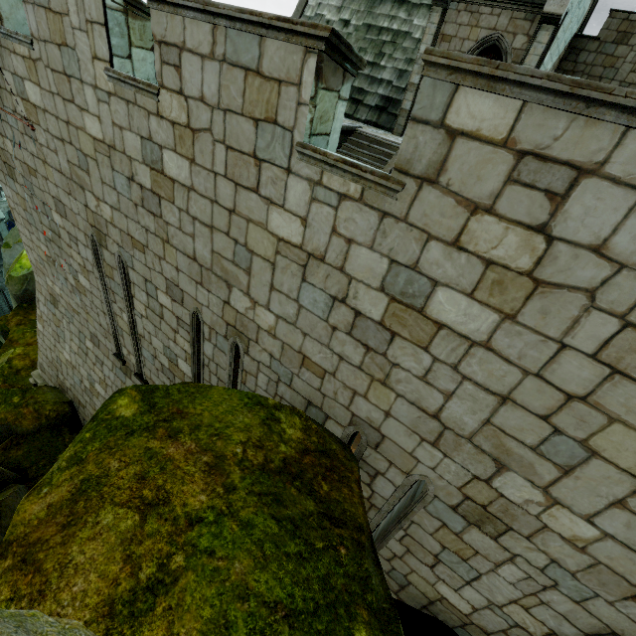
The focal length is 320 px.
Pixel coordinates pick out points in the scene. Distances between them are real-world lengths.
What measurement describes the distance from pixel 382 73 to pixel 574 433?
17.6 m

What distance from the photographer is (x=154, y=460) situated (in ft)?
8.96

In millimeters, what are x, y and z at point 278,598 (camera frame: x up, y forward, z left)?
(-1859, 2105, 260)

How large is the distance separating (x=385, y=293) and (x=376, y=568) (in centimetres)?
240

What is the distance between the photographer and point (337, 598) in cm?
227

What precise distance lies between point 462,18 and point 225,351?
569 inches

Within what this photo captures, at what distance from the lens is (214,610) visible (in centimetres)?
201

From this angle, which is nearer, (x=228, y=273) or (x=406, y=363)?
(x=406, y=363)

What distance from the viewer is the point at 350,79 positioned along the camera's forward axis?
304 cm

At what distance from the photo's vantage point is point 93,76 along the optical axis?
439cm

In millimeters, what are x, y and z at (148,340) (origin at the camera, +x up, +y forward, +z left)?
(-496, 7051, 3757)

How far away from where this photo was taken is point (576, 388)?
2.48m

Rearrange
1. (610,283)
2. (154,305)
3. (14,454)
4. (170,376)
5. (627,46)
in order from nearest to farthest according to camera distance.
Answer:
(610,283), (154,305), (170,376), (14,454), (627,46)

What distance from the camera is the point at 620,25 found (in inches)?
487

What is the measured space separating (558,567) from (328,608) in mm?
2671

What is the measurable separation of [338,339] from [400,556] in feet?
12.0

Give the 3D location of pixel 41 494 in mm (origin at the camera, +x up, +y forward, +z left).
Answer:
(-1421, 2562, 2230)

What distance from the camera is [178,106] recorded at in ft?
12.2

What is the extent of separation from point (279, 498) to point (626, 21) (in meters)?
20.2

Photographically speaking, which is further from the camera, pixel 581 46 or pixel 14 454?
pixel 581 46

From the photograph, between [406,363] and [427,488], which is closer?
[406,363]

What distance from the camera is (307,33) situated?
2547mm

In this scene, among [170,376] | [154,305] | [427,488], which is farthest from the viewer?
[170,376]
